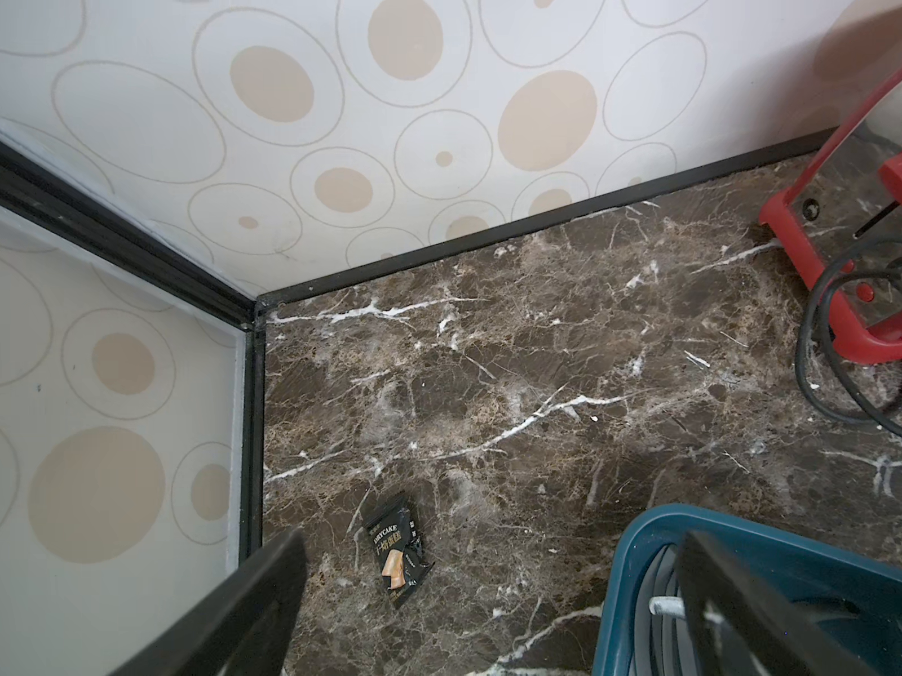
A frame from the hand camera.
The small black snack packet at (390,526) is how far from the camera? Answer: 35 cm
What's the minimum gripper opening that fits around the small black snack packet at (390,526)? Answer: 4 cm
